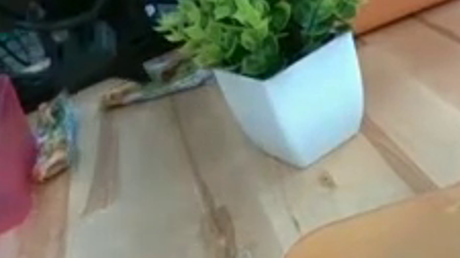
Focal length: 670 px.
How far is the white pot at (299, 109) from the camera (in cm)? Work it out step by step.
Actual size ≈ 7.9 cm
Edge pixels: (240, 124), (362, 89)
Size in the image = sqrt((362 - 240)^2 + (124 - 89)^2) = 127 px
Depth = focal length * actual size / size in the image = 670 * 7.9 / 127 = 41.7 cm
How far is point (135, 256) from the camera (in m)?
0.41
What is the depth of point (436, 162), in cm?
36.7
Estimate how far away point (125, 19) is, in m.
0.61
